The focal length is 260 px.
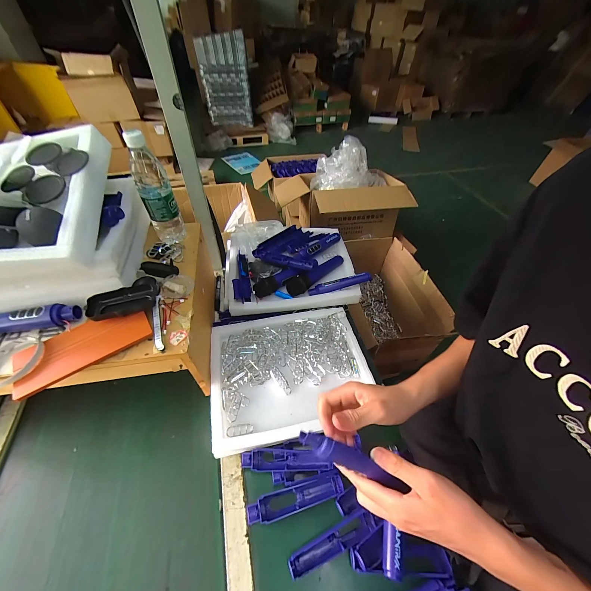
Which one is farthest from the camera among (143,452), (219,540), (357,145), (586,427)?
(357,145)

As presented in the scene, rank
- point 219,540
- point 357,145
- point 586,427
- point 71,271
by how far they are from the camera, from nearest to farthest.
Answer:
point 586,427 < point 71,271 < point 219,540 < point 357,145

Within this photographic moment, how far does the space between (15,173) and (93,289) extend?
0.772 ft

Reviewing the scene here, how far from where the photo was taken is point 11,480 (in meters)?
0.488

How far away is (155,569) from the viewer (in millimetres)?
411

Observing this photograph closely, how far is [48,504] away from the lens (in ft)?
1.522

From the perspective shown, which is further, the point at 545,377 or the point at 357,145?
the point at 357,145

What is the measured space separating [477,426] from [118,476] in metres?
0.611

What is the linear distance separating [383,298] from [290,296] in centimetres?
78.2

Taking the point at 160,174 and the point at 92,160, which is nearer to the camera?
the point at 92,160

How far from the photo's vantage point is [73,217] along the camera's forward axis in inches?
15.54

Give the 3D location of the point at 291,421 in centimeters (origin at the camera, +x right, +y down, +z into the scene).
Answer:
(-0.8, 26.2, 53.7)

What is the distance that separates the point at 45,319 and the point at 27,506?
13.43 inches

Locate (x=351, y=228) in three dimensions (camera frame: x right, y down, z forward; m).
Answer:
(0.338, -0.406, 1.564)

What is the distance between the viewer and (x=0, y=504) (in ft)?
1.526

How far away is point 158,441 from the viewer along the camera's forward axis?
0.536 meters

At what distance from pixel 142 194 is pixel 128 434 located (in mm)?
500

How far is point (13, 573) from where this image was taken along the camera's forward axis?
40.6cm

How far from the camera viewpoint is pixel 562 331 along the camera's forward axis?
0.233m

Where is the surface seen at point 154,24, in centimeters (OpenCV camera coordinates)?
(-24.5, -47.3, 45.0)

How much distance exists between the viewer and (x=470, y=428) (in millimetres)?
300

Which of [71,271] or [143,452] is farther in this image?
[143,452]
